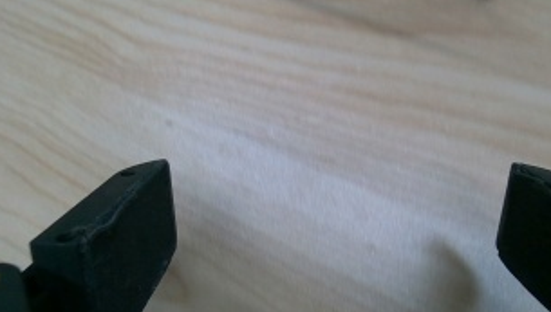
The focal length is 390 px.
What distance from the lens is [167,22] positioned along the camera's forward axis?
14.7 centimetres

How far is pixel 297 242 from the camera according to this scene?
0.107 metres

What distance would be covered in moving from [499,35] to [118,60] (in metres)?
0.139

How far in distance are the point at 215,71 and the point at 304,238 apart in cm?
6.5

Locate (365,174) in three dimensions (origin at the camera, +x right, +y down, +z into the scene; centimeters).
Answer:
(2.7, 0.5, 11.7)

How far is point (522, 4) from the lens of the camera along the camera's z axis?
153 millimetres

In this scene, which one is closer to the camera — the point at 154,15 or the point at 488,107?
the point at 488,107

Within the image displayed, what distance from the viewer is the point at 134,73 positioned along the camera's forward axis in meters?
0.136

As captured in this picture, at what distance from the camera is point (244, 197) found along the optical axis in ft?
0.373

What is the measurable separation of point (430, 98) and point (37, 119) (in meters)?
0.127

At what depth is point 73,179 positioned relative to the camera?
0.117 meters

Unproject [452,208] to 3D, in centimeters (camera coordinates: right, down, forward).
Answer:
(5.2, 1.5, 11.1)

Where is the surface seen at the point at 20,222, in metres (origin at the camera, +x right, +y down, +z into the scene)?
(-0.069, 0.018, 0.111)

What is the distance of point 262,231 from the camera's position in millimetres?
109

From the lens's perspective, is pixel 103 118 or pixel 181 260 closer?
pixel 181 260

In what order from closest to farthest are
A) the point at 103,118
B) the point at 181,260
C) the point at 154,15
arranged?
the point at 181,260, the point at 103,118, the point at 154,15

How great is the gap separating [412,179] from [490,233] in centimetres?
2.6

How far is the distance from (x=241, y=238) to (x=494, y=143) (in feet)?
0.279

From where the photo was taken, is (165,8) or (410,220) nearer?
(410,220)

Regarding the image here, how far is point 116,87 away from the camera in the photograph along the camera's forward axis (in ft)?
0.435

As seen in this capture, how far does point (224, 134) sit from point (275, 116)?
0.056 feet

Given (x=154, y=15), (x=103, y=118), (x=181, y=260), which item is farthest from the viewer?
(x=154, y=15)

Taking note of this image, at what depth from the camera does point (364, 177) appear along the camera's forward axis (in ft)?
0.381
